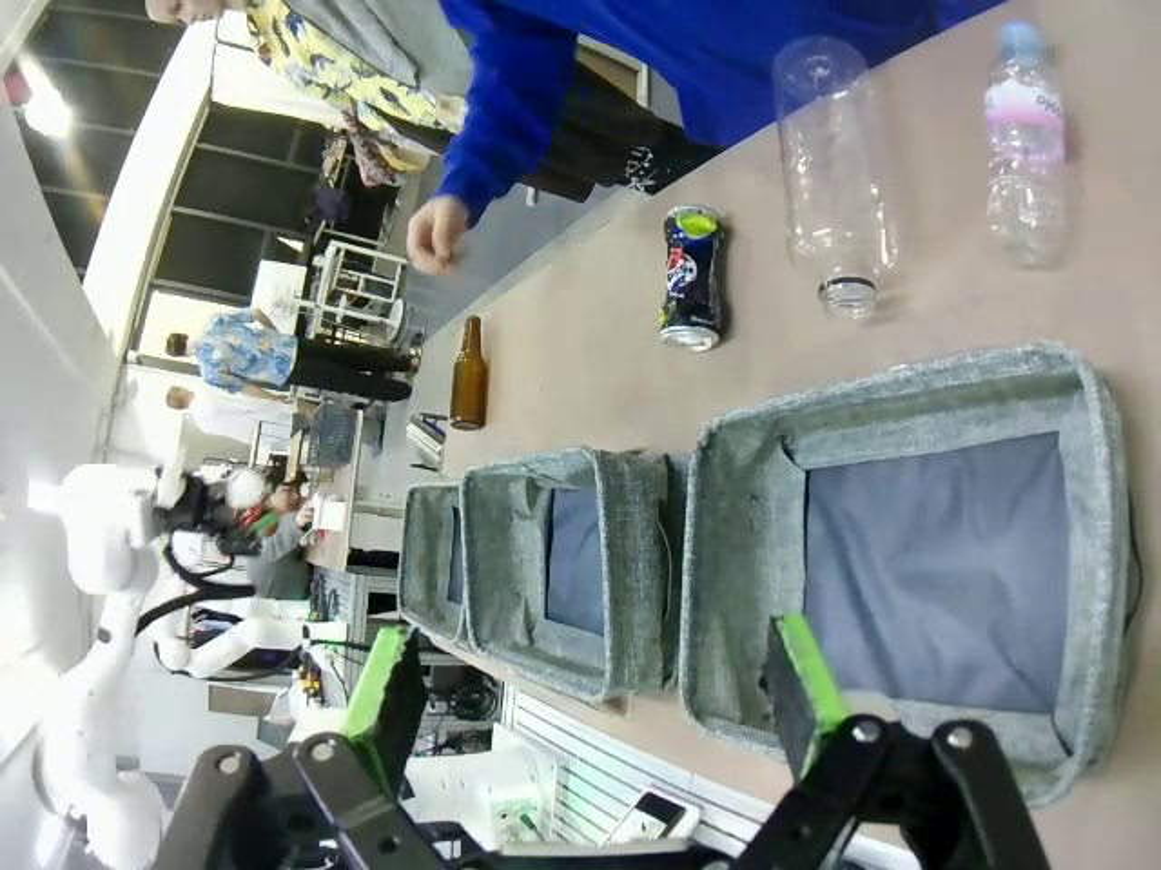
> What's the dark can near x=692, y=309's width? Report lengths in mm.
It measures about 46 mm.
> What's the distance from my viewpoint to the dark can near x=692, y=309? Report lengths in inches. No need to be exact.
About 22 in.
